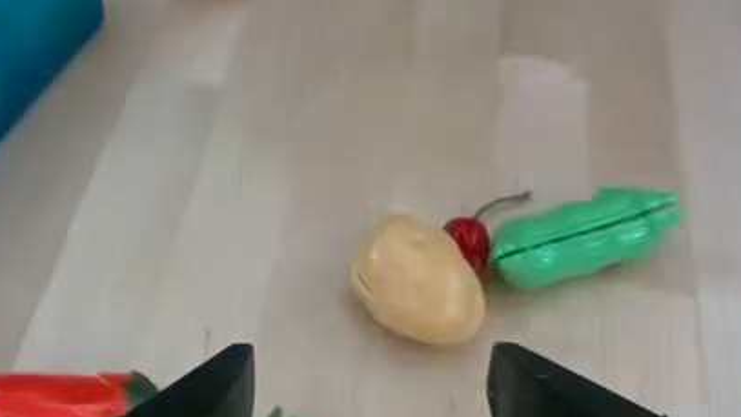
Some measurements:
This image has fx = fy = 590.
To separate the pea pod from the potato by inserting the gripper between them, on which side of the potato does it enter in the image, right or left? Right
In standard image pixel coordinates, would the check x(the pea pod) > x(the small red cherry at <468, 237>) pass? Yes
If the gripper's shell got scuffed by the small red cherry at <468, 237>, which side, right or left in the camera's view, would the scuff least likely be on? Left
